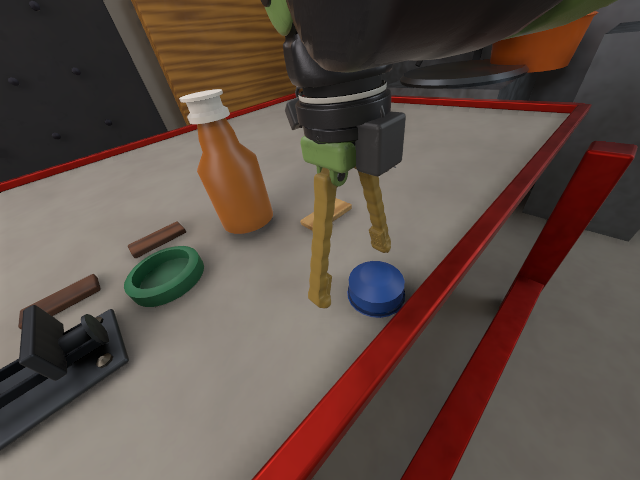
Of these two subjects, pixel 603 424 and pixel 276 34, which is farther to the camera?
pixel 276 34

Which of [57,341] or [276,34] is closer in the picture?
[57,341]

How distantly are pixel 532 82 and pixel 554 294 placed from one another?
1124 millimetres

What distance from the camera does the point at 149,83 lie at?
55.94 inches

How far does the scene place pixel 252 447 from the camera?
0.222m

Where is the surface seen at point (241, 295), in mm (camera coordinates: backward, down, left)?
(-360, 81, 114)

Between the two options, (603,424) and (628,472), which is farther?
(603,424)

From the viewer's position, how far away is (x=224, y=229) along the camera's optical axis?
498 mm

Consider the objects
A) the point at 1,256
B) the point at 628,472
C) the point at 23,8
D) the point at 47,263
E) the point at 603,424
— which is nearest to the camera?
the point at 47,263

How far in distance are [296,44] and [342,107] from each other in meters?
0.042

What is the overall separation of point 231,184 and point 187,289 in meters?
0.176

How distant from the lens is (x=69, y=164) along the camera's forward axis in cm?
94.6

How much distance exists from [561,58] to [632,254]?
40.63 inches

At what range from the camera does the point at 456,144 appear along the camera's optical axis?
2.194 ft

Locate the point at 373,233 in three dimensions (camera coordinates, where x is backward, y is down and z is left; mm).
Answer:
(-301, -8, -65)

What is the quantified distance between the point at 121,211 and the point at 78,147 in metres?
1.024

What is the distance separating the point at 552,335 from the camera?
100.4cm

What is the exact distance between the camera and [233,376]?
0.894 feet

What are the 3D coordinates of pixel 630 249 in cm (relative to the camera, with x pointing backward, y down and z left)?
(-127.7, 4.9, -160.3)

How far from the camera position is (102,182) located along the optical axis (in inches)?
31.58

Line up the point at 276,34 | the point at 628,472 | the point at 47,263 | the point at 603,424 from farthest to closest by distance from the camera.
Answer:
the point at 276,34
the point at 603,424
the point at 628,472
the point at 47,263

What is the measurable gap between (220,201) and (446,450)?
764 mm

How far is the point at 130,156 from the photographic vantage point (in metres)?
0.991
